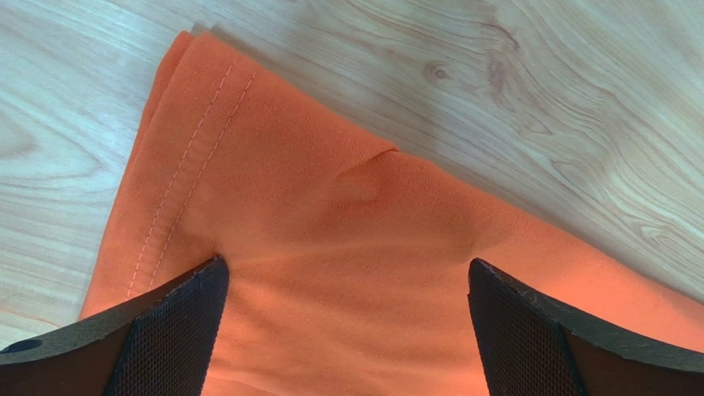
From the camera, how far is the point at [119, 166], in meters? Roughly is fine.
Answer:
That's 0.13 m.
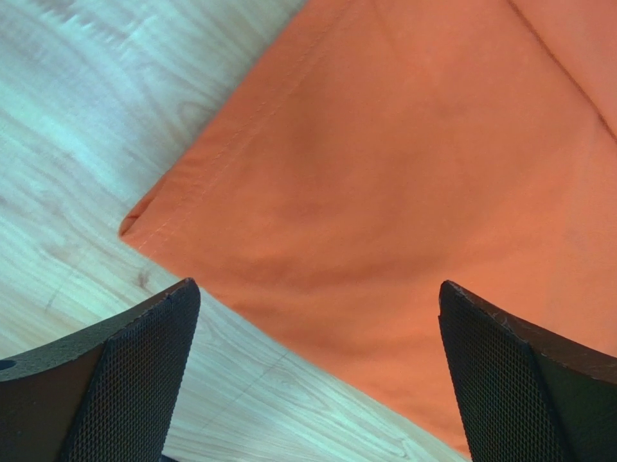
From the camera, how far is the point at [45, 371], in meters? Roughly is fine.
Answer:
That's 0.07 m.
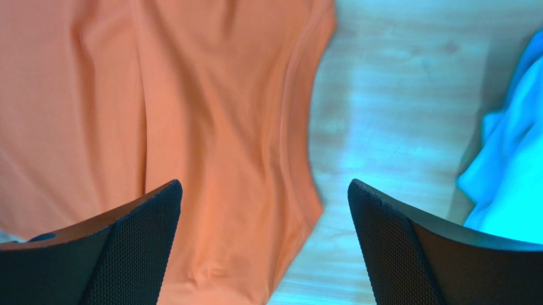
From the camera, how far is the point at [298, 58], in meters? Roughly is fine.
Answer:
That's 0.25 m.
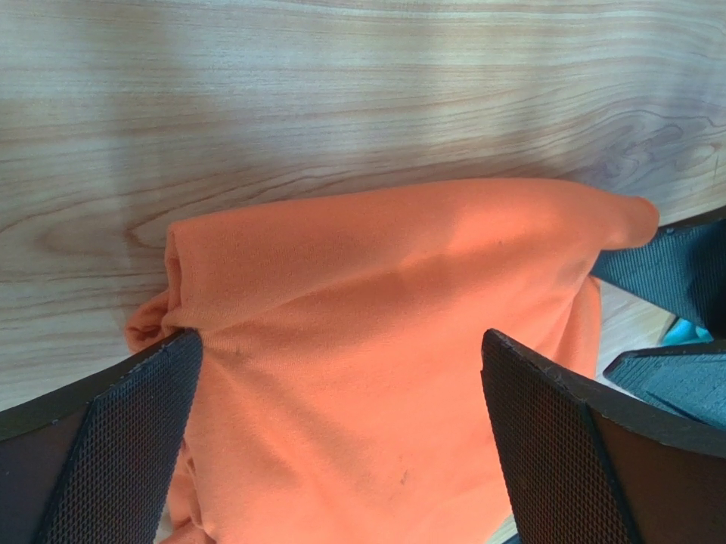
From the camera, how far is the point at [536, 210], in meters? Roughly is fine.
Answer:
That's 0.19 m.
